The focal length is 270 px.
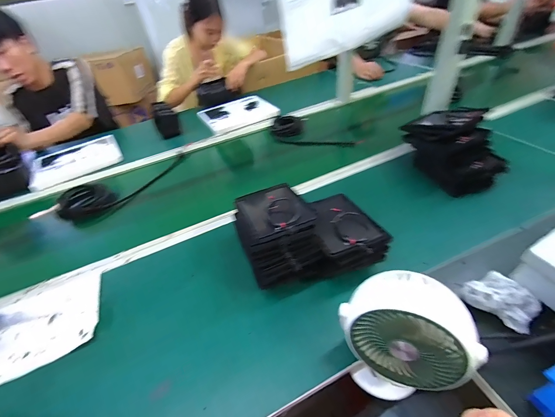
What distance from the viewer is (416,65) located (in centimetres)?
167.6

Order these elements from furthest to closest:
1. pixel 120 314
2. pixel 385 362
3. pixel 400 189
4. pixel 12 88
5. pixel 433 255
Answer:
1. pixel 12 88
2. pixel 400 189
3. pixel 433 255
4. pixel 120 314
5. pixel 385 362

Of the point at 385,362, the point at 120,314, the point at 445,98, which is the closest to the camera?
the point at 385,362

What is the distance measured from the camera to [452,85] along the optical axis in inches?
30.00

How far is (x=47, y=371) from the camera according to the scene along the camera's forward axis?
0.43 m

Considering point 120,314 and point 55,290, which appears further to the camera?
point 55,290

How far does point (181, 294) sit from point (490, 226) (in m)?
0.71

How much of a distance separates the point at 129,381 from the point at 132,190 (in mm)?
633

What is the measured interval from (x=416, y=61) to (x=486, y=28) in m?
0.48

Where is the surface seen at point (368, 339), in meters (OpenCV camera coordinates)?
(0.116, 0.169, 0.344)

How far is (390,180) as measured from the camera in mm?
707

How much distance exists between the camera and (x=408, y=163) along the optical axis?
0.71m

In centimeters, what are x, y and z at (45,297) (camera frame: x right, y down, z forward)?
(-48.7, 18.8, 55.1)

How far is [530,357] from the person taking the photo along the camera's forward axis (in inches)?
14.93

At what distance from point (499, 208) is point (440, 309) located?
457 mm

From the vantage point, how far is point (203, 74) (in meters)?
1.33

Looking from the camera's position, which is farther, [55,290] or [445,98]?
[445,98]

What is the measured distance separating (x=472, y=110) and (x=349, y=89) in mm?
606

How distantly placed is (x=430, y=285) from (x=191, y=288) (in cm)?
43.0

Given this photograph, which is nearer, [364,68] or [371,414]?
[371,414]

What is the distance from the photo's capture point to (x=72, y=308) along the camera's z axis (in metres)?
0.53

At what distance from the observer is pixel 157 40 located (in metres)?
2.30

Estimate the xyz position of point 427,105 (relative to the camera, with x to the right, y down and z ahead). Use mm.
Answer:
(472, -325, 862)
